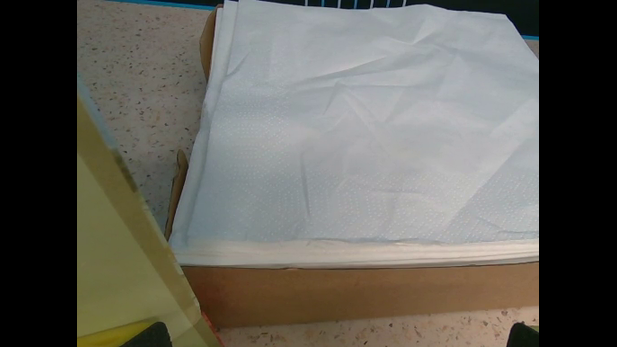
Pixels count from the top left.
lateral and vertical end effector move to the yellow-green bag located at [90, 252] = 4.9 cm to the left; 3.6 cm up
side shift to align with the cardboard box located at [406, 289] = 2.8 cm to the right
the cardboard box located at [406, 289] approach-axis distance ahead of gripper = 5.0 cm
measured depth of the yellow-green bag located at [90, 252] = 6.8 cm
